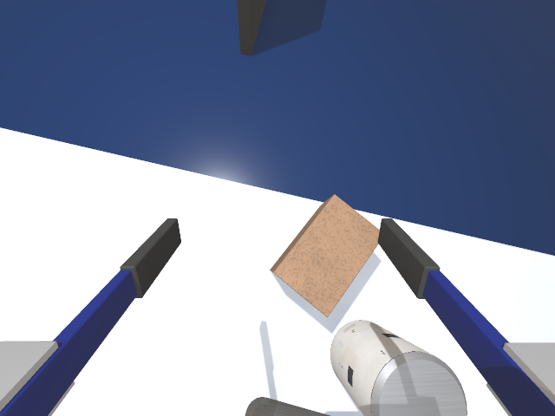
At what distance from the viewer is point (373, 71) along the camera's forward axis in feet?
4.410

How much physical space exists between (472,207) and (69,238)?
1521 mm

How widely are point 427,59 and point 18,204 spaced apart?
1760 mm

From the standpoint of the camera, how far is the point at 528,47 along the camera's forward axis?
57.88 inches

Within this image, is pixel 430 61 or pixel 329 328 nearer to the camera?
pixel 329 328

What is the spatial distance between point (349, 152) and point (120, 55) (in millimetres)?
1202

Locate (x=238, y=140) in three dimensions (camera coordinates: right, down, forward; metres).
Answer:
(-0.182, -0.316, 1.203)

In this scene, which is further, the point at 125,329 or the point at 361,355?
the point at 125,329

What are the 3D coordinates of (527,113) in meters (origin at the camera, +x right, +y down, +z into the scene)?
(1.351, -0.508, 1.380)

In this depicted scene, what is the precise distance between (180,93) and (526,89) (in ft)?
6.076

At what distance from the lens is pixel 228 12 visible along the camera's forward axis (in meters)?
1.334

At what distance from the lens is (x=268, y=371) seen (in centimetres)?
27.9

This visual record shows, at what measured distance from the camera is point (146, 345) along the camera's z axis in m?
0.273

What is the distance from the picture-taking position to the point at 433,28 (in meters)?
1.435

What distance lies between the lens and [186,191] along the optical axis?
30.9 cm

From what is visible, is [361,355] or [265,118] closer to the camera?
[361,355]

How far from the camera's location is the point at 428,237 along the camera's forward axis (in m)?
0.325
